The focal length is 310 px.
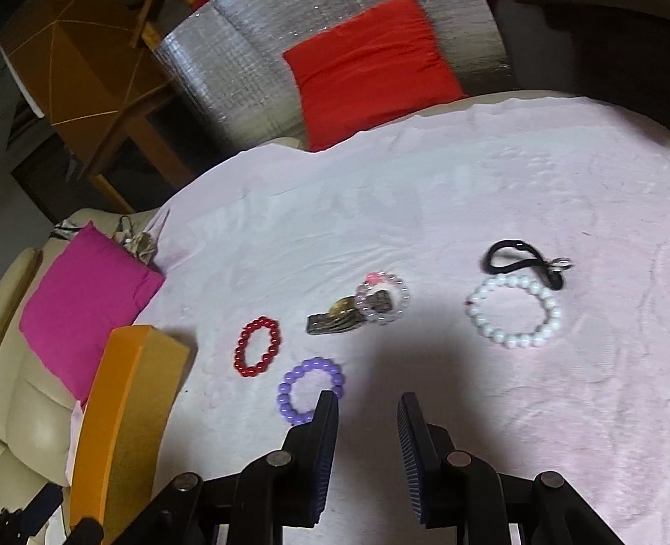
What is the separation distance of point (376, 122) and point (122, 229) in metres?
0.817

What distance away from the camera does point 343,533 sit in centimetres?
14.1

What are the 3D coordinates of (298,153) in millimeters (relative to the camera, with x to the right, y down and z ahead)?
(-84, -269, 664)

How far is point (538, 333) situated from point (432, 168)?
0.811ft

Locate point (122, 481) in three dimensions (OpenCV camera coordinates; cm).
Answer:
(-24.4, 21.2, 22.2)

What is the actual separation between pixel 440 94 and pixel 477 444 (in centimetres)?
72.0

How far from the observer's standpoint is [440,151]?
37.1 centimetres

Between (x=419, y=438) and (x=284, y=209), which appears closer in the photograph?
(x=419, y=438)

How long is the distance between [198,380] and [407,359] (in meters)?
0.245

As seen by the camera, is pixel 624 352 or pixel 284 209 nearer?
pixel 624 352

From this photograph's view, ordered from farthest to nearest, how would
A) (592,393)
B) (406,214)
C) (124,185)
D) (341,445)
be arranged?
(124,185) > (406,214) > (341,445) > (592,393)

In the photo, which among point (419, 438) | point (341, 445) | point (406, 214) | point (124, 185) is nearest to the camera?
point (419, 438)

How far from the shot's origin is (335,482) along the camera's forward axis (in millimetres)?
167

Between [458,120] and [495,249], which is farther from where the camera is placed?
[458,120]

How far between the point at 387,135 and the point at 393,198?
221 mm

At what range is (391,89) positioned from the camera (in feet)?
2.106

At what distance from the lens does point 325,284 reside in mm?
294

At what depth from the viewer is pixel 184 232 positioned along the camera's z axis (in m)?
0.691

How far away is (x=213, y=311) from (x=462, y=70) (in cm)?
90.4

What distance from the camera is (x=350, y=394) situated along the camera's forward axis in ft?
0.675

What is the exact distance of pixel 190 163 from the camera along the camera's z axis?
978 millimetres

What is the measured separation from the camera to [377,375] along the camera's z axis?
8.08 inches

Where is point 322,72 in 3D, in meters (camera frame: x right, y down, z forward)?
(-0.046, -0.547, 0.722)
